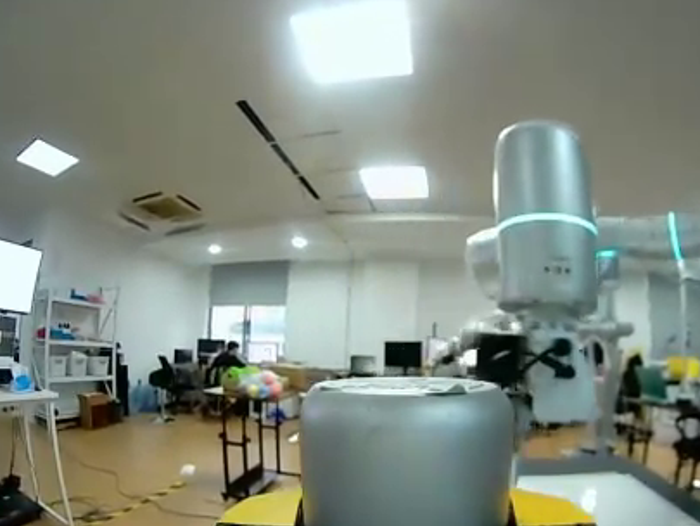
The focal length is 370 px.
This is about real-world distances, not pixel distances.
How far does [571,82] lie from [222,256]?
16.591 feet

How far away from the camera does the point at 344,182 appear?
139.51 inches

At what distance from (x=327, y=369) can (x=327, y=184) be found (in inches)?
98.30

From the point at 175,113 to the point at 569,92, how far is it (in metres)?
2.659

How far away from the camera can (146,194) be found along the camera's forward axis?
353.2 centimetres

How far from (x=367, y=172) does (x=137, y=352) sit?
402.7cm

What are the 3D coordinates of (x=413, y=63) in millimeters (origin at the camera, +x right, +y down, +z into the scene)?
(319, -1211, 1938)

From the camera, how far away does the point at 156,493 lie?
186.7cm

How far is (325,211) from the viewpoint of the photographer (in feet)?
13.829

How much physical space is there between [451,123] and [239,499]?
2977 mm

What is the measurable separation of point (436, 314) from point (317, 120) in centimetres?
309.9

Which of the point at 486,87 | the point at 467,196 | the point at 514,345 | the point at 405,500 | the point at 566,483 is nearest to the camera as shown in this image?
the point at 405,500

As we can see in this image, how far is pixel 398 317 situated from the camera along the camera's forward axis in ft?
15.829

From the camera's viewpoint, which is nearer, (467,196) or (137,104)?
(137,104)

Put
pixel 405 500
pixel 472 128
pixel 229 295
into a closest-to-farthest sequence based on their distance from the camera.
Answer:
pixel 405 500 → pixel 472 128 → pixel 229 295

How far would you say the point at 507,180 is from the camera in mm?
314

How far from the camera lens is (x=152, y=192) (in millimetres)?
3516

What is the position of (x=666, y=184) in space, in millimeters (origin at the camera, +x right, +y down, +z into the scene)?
(2850, -931, 2437)

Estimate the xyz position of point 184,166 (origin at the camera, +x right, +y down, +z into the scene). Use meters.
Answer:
(-1.552, -0.939, 3.096)

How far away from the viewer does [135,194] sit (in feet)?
11.455

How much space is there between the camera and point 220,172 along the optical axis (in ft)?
10.698

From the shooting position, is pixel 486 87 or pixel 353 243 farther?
pixel 353 243

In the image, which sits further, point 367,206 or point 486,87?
point 367,206
